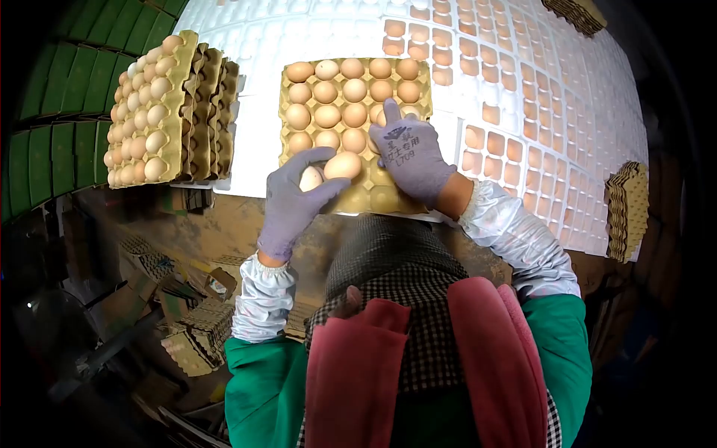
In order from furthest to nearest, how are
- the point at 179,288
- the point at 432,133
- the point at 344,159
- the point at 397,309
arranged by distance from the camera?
1. the point at 179,288
2. the point at 344,159
3. the point at 432,133
4. the point at 397,309

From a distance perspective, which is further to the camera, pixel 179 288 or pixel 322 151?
pixel 179 288

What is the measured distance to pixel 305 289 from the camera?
1.505 m

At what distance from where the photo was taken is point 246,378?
0.222m

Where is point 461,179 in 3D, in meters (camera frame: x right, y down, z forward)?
(0.139, -0.050, 0.254)

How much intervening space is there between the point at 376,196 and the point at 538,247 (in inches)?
11.38

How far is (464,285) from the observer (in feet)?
0.766

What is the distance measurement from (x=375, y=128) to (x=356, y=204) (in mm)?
149

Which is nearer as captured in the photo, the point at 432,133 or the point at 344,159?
the point at 432,133

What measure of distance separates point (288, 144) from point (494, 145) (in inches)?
18.25

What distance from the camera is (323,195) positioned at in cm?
27.9

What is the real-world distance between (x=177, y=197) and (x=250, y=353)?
1.243m

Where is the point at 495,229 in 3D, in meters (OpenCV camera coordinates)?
(0.174, 0.010, 0.232)

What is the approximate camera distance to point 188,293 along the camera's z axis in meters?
1.402

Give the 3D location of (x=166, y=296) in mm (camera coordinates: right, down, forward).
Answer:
(-1393, 584, 1268)

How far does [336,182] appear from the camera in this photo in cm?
28.6

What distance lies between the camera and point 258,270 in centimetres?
27.8

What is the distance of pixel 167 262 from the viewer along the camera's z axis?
1511mm

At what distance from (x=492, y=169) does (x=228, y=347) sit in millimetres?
630

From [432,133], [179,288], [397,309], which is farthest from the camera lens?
[179,288]

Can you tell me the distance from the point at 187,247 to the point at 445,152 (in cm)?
187.2

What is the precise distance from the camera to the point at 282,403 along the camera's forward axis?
171mm
